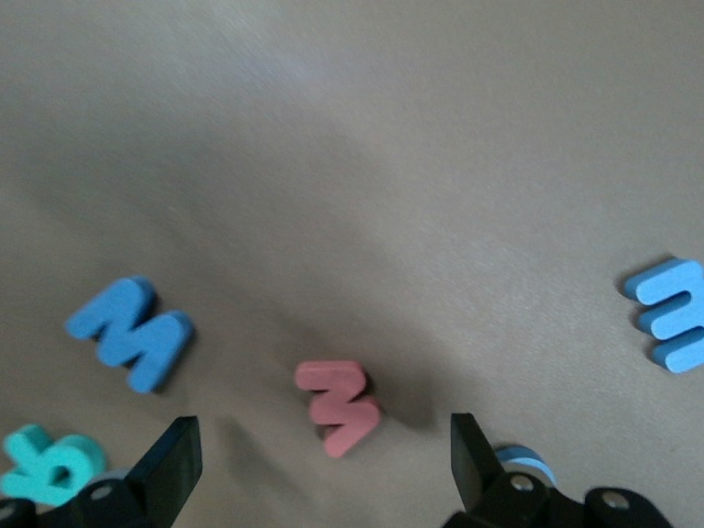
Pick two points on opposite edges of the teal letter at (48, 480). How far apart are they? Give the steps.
Physical size ≈ 2.4 cm
Edge pixels: (43, 503), (58, 440)
Apparent size = √((58 − 43)² + (503 − 440)²) = 65 px
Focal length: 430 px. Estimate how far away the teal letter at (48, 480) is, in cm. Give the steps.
Distance = focal length × physical size ÷ apparent size = 430 × 2.4 ÷ 65 = 15.9 cm
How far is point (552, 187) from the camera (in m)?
0.15
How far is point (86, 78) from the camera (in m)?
0.15
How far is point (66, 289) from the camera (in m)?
0.16
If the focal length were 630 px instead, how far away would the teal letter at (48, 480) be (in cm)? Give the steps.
Distance = focal length × physical size ÷ apparent size = 630 × 2.4 ÷ 65 = 23.3 cm
